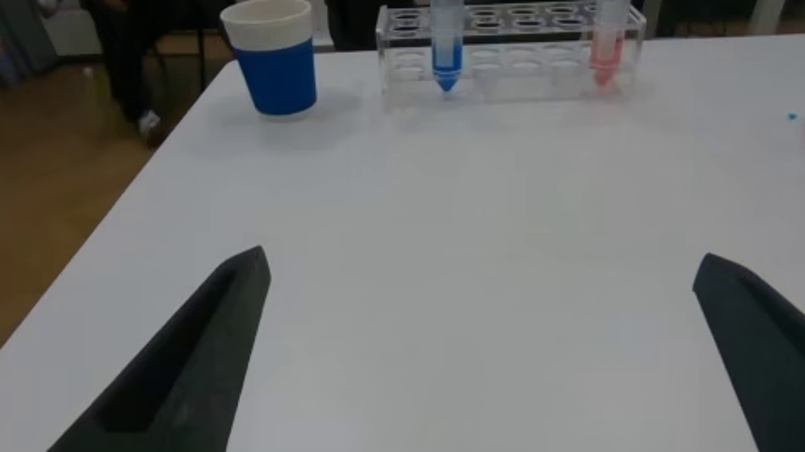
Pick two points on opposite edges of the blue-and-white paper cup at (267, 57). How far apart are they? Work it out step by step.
Real size ≈ 6.4 cm
Edge pixels: (236, 58), (312, 56)
Size in the image = √((312 - 236)² + (58 - 56)²) = 76 px
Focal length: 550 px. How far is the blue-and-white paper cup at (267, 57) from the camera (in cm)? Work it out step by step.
Distance = focal length · real size / size in the image = 550 · 6.4 / 76 = 46.3 cm
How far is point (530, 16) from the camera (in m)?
0.51
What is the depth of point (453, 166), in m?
0.43
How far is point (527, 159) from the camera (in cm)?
44.0
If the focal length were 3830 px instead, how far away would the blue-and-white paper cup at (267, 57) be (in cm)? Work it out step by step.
Distance = focal length · real size / size in the image = 3830 · 6.4 / 76 = 322.5 cm
